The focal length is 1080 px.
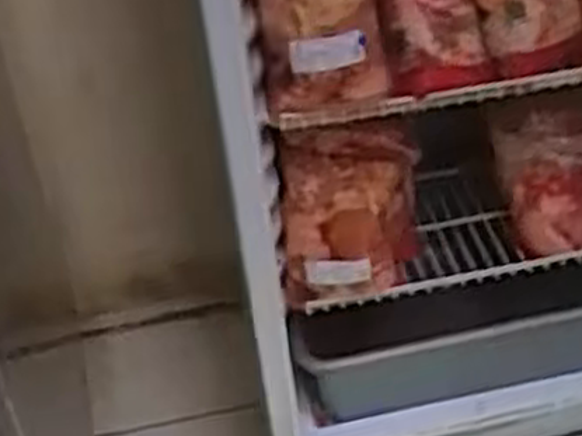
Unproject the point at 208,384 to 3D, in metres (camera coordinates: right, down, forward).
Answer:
(-0.145, 0.295, 1.951)

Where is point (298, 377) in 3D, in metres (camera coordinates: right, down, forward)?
(0.009, 0.194, 1.332)

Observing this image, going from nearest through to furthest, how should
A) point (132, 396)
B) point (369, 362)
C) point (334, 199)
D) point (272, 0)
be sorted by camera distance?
1. point (272, 0)
2. point (334, 199)
3. point (369, 362)
4. point (132, 396)

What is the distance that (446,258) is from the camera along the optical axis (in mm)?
1332

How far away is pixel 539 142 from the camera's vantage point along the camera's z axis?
121.1cm

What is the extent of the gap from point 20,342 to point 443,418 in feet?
3.299

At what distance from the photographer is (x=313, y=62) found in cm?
103.8

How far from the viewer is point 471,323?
4.254 ft

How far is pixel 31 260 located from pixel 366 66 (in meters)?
1.185

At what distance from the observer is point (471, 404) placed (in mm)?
1380

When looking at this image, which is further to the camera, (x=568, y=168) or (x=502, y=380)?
(x=502, y=380)

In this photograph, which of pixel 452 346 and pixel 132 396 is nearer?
pixel 452 346

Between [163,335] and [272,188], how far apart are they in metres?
0.913

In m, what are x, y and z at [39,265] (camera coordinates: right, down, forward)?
(-0.462, 0.087, 2.059)

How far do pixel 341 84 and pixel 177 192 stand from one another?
0.891 meters

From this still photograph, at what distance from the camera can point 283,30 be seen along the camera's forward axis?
1.051 metres

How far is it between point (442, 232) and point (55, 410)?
2.994ft

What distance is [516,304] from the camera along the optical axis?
1283 mm

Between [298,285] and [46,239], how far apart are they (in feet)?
3.098

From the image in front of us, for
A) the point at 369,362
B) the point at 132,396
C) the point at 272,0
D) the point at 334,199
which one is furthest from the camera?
the point at 132,396

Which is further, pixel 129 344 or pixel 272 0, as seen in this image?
pixel 129 344

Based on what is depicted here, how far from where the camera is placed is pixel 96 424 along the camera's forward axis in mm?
1910

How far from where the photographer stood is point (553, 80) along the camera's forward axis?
3.605ft
